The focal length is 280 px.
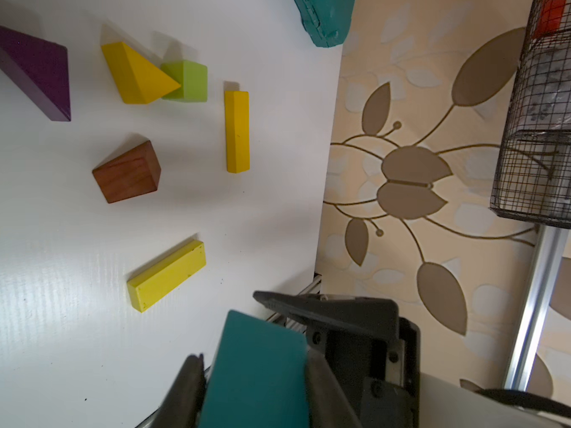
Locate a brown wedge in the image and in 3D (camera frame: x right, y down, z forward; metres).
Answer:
(128,173), at (-0.126, -0.030, 0.212)

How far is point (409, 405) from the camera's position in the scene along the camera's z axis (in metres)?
0.146

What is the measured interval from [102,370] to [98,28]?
0.871 feet

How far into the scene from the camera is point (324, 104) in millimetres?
576

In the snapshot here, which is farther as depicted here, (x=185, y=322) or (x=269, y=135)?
(x=269, y=135)

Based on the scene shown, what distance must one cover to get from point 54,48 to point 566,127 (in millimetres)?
570

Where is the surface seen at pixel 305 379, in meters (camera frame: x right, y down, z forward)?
(0.005, 0.045, 0.085)

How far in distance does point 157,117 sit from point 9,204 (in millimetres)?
128

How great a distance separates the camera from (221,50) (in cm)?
30.0

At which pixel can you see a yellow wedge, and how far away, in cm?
[137,74], 19.5 cm

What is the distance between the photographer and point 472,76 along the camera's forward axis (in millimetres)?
580

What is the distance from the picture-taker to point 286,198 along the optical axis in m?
0.501

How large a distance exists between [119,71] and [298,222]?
419 mm

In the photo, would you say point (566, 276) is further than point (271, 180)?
Yes

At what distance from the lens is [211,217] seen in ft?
1.098

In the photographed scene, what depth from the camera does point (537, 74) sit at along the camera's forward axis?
0.431 m

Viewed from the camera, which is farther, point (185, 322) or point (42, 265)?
point (185, 322)

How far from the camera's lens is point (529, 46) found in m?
0.459

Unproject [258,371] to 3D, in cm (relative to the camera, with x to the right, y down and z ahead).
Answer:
(-0.8, 4.3, 8.4)
